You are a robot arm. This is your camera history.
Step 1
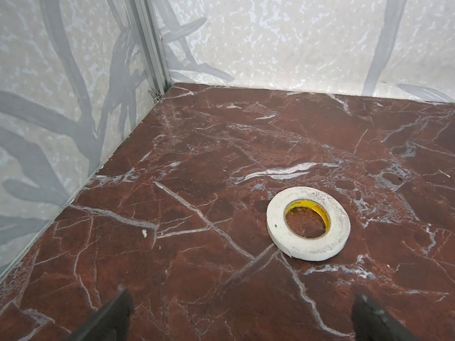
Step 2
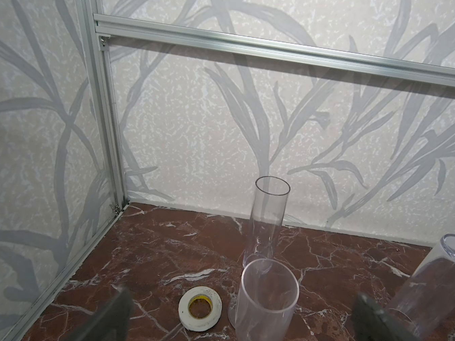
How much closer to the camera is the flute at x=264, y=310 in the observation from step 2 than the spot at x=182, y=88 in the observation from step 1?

0.237 meters

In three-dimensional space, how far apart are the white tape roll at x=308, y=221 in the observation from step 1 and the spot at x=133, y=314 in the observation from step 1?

roughly 0.162 meters

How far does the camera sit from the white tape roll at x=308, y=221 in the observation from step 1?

roughly 0.210 meters

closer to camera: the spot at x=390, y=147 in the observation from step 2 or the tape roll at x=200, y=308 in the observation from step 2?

the tape roll at x=200, y=308 in the observation from step 2

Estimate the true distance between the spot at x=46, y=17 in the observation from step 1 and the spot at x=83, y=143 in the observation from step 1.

roughly 0.143 meters

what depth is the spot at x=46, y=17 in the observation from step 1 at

roughly 0.280 meters

